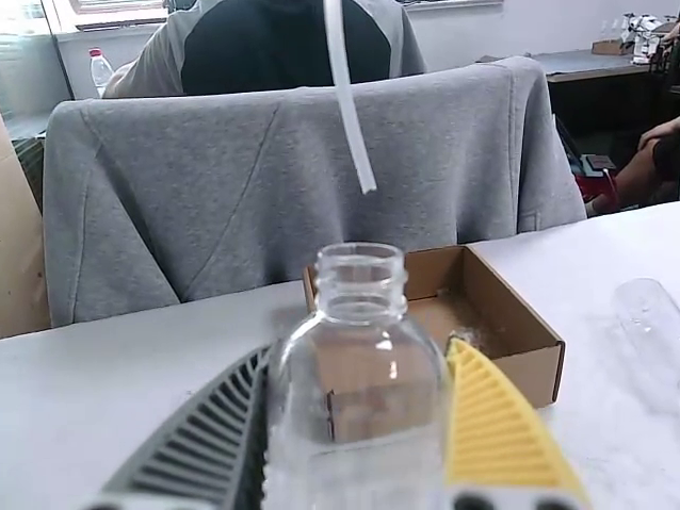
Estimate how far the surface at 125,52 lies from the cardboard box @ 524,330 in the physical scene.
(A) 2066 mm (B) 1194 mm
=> A
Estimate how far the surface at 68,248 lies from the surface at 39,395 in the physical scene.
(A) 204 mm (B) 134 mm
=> B
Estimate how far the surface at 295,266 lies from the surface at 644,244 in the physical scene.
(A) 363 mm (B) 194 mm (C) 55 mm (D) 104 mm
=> A
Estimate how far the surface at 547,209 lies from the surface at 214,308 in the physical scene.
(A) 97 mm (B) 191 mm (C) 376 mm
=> C
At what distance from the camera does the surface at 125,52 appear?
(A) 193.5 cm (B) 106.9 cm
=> A
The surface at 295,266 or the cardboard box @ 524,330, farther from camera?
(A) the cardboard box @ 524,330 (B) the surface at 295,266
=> B
